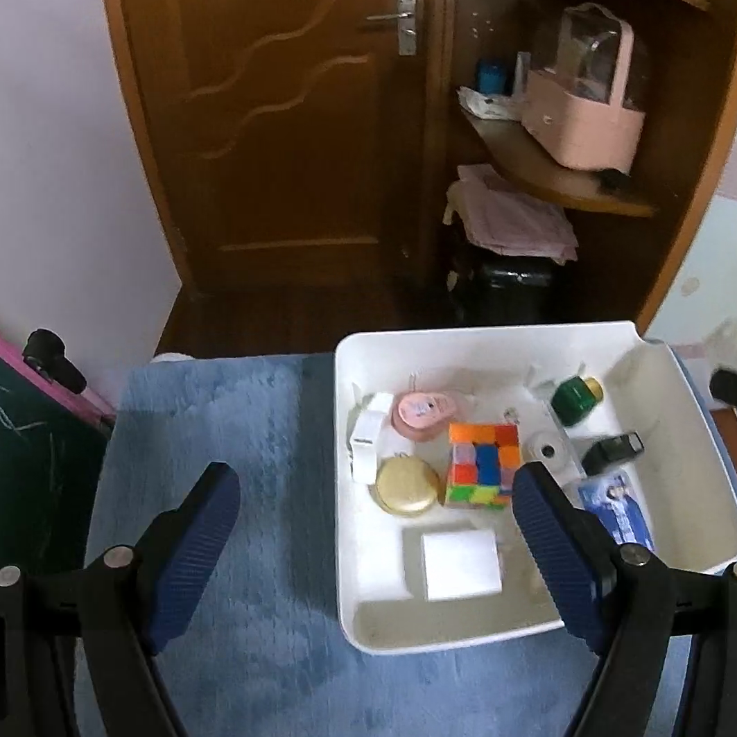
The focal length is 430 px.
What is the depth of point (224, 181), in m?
1.129
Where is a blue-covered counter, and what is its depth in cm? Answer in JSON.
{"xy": [232, 448], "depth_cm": 36.5}
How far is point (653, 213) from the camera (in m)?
0.608
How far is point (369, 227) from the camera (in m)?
1.279
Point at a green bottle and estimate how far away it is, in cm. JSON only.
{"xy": [575, 399], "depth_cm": 35.1}
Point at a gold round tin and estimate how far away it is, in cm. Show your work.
Pixel: (407, 486)
Edge pixels: (407, 455), (407, 516)
Apparent span = 516 - 455 = 61 px
Real span ≈ 5.0 cm
Depth = focal length × real span / apparent span = 430 × 5.0 / 61 = 35.2 cm
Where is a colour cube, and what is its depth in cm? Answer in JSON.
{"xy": [480, 465], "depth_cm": 29.6}
